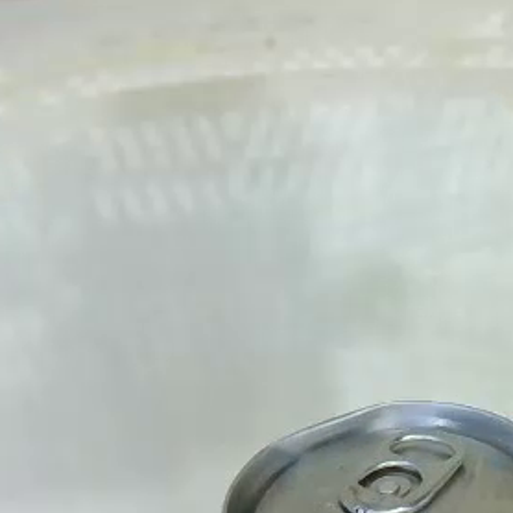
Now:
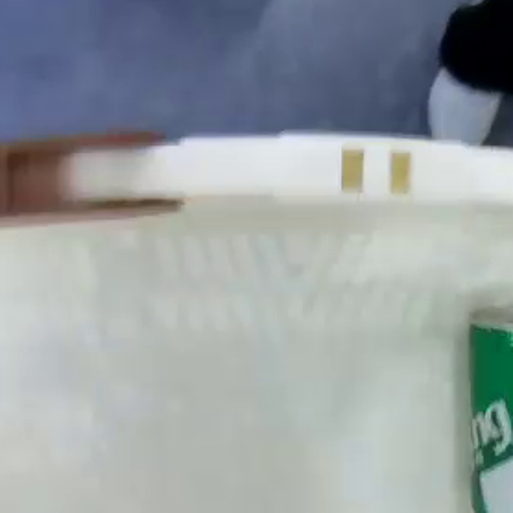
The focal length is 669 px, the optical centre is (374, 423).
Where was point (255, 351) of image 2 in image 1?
[201, 239]
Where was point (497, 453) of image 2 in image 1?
moved
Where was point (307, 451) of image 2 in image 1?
[266, 341]
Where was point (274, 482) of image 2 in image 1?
[235, 379]
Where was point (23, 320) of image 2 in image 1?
out of view
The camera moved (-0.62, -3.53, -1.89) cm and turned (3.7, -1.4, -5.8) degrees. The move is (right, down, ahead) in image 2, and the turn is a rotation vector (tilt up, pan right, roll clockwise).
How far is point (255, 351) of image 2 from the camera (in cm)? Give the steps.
In image 1: (201, 239)
Lens distortion: too large to triangulate
Depth ≈ 30.0 cm
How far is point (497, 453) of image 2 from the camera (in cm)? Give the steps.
In image 1: it moved, so can't triangulate
Depth ≈ 30.0 cm
